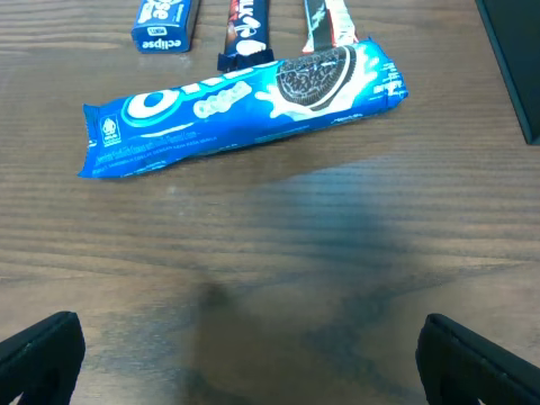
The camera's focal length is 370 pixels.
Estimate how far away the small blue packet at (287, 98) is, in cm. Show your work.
Physical span ≈ 17.0 cm
Edges: (89, 144), (398, 73)
Span in the image = √((398 − 89)² + (144 − 73)²) = 317 px
Distance = focal length × physical span / span in the image = 370 × 17.0 / 317 = 19.8 cm
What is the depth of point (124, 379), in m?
0.168
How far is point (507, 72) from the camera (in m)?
0.233
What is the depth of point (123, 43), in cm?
28.0
